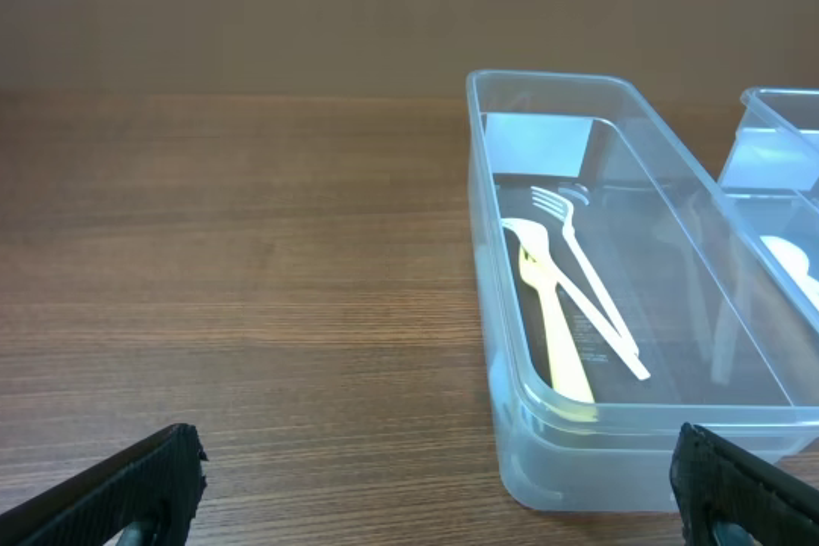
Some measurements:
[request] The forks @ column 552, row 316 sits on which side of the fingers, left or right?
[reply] right
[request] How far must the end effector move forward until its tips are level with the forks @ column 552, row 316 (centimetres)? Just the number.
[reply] 20.5
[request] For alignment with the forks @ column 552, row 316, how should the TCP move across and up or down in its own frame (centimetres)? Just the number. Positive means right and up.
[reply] (7.5, -9.3)
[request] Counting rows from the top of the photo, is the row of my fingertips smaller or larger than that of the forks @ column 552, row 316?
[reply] larger
